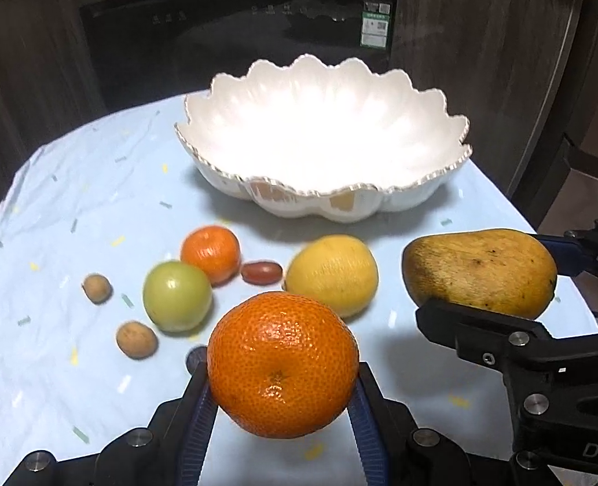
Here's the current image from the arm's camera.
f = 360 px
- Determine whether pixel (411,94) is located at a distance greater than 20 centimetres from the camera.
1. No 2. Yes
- 2
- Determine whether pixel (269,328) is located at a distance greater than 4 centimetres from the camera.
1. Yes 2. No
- 1
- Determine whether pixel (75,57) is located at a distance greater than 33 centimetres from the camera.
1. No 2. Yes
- 2
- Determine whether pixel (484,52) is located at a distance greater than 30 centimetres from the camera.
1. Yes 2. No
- 1
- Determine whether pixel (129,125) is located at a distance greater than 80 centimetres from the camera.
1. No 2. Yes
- 1
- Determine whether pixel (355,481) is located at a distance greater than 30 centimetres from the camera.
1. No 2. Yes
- 1
